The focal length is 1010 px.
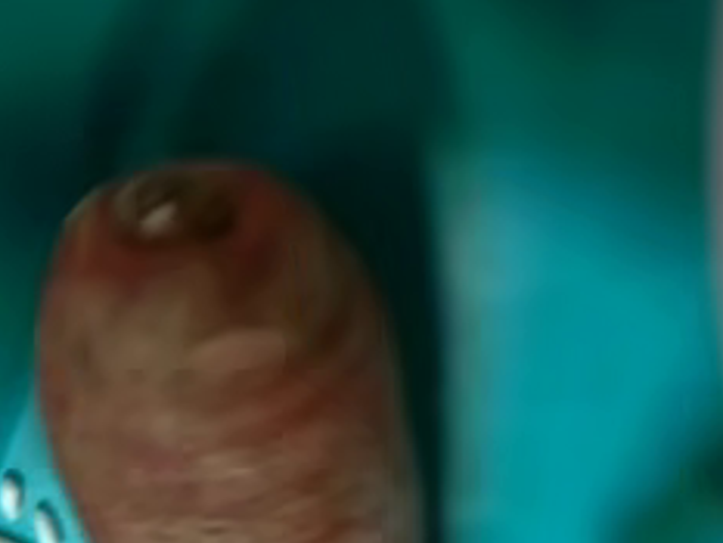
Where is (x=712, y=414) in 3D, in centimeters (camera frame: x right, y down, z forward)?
(3.0, 1.2, 8.8)

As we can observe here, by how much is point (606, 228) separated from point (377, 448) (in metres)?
0.03

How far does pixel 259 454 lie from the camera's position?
62 mm

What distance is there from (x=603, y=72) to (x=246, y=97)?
1.01 inches

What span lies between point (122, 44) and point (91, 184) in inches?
0.49

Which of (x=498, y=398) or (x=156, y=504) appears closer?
(x=156, y=504)

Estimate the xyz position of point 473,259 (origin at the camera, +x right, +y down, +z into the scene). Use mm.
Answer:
(9, -1, 82)

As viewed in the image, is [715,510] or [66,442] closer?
[66,442]

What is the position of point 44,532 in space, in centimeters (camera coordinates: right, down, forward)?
(-3.5, 2.8, 10.6)

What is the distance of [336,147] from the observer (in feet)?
0.26

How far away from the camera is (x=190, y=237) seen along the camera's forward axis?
6.0cm

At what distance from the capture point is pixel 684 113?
0.07 meters

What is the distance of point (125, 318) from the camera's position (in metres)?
0.06

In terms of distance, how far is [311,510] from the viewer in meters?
0.07

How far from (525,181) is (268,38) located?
0.02m

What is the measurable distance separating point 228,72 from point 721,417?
5.0 centimetres

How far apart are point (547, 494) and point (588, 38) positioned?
44 mm

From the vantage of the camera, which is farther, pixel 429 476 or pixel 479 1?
pixel 429 476

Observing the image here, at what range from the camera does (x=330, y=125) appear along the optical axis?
0.253 feet

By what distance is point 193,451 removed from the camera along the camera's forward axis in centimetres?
6.1

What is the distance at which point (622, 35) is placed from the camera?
0.07 m
